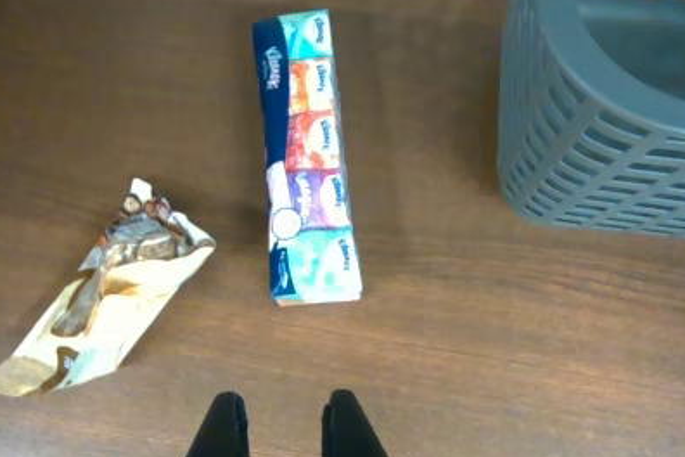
Gust hitting the gold snack wrapper on its centre-facing side: would it move left or right in the photo?
Left
If a robot asked for the leftmost of the gold snack wrapper and the long tissue pack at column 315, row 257 picked the gold snack wrapper, did it make a mistake?
No
